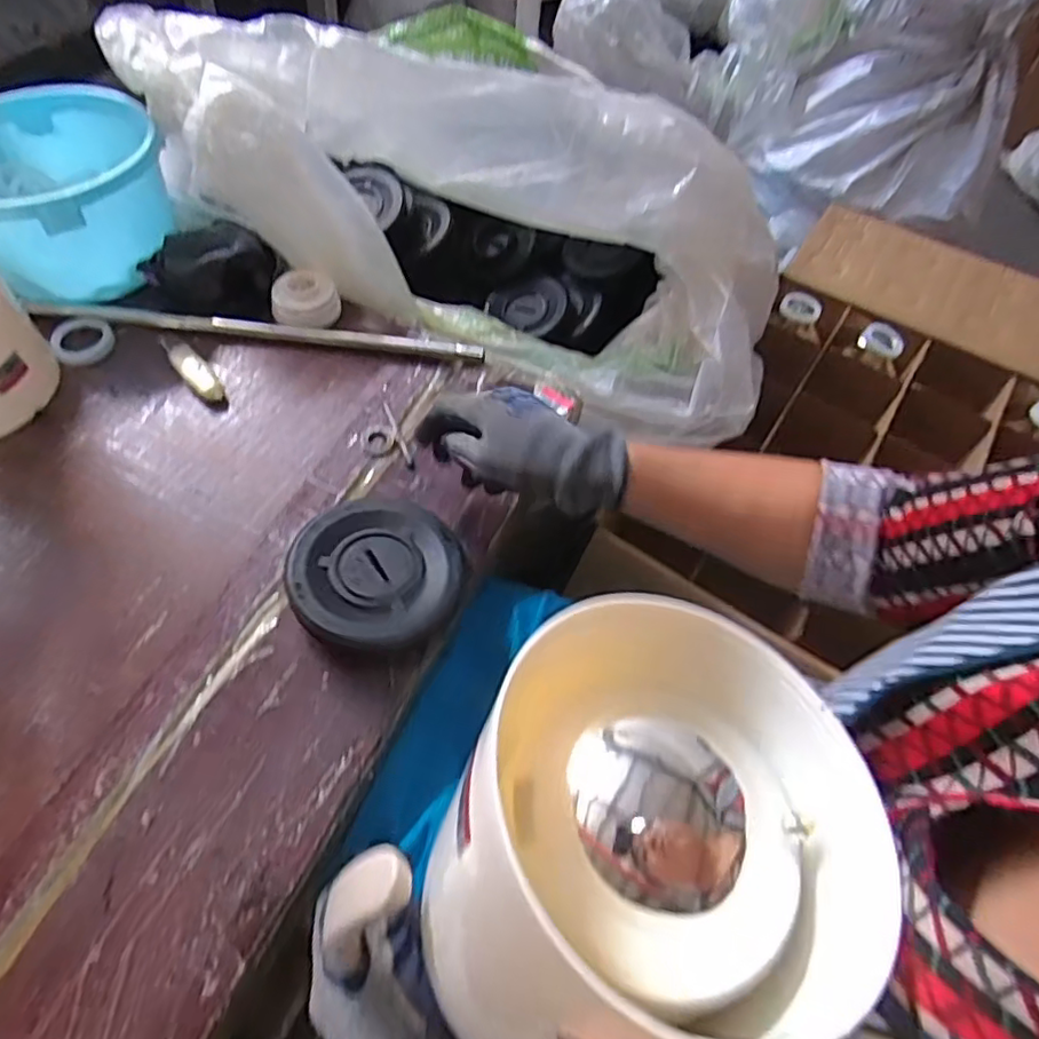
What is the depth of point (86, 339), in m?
0.654
